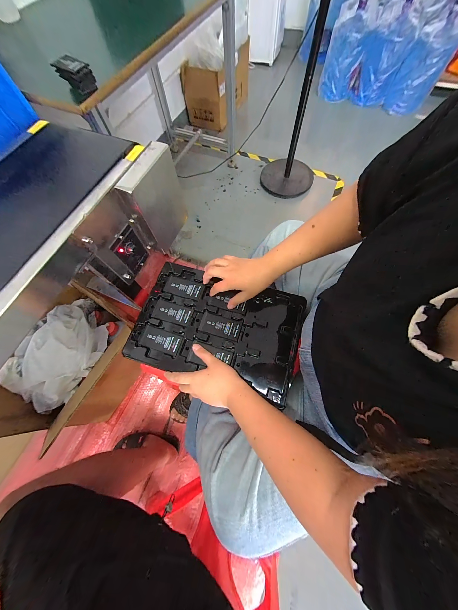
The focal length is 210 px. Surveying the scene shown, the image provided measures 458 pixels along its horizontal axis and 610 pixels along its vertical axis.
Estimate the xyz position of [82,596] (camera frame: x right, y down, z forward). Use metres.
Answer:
(-0.177, 0.354, 0.249)

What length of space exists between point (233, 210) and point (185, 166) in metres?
0.577

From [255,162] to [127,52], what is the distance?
0.845m

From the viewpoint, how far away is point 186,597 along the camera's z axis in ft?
0.974

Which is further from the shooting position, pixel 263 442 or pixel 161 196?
pixel 161 196

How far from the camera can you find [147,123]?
1269mm

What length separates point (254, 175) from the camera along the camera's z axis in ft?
4.654

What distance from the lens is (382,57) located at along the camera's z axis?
1.419 meters

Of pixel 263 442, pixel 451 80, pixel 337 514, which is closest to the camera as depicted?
pixel 337 514

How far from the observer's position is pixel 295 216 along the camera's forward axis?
130.6 centimetres

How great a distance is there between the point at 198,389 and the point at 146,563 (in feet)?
0.815

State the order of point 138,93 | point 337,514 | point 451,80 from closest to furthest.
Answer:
point 337,514
point 138,93
point 451,80

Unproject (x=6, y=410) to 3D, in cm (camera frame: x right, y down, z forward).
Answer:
(-61.8, 29.4, 57.1)

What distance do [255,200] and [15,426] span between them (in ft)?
4.810

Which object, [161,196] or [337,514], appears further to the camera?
[161,196]

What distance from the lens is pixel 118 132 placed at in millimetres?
1152

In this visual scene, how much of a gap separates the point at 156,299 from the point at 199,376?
7.69 inches

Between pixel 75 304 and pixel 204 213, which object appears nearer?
pixel 75 304

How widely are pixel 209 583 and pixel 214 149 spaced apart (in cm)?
193.8

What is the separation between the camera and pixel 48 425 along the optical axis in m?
0.610

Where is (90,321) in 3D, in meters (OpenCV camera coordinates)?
(-0.504, 0.060, 0.749)

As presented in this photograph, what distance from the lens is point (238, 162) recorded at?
1.445 meters

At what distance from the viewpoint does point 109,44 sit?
36.59 inches
